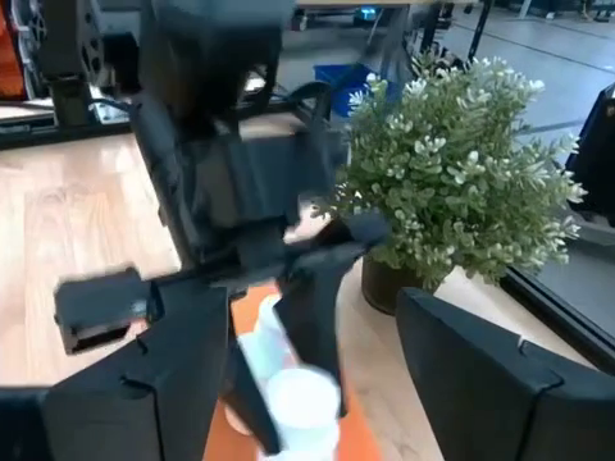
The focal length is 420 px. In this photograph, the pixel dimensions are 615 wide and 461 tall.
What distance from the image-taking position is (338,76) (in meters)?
3.065

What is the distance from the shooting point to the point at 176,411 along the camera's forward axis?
0.065m

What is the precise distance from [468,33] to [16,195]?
12.075 ft

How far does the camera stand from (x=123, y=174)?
53.5 centimetres

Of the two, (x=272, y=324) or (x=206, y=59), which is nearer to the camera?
(x=206, y=59)

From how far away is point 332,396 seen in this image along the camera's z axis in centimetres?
19.7

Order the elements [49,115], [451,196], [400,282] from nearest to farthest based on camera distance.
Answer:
[451,196] < [400,282] < [49,115]

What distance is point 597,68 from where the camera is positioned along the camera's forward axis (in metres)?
3.692

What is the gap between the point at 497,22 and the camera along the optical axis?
463.5cm

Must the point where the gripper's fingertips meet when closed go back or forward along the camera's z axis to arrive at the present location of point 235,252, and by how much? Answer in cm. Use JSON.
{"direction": "forward", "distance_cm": 8.2}

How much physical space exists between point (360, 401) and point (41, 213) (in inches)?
15.89

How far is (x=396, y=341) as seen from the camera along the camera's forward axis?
1.235ft

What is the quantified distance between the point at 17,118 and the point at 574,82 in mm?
3799

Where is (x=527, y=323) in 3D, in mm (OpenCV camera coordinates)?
(210, 89, 414)

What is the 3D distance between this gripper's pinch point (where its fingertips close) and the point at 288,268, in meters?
0.099

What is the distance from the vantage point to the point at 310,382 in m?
0.199

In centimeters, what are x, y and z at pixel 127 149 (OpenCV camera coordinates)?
(-26.7, -12.1, 59.2)

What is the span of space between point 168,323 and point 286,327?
0.159 metres

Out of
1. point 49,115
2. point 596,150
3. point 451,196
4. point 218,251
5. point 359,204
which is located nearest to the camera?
point 218,251

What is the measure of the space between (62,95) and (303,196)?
551 mm

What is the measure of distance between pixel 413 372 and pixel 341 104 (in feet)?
9.001

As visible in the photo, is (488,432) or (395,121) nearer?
(488,432)

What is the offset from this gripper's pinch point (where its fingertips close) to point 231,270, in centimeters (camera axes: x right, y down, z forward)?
(-3.6, 0.0, 8.1)

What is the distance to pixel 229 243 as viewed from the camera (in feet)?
0.621

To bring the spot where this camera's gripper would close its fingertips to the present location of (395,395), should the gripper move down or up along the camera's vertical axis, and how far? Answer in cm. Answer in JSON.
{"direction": "down", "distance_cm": 11.2}

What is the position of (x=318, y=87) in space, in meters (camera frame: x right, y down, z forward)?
(0.018, -0.262, 0.765)
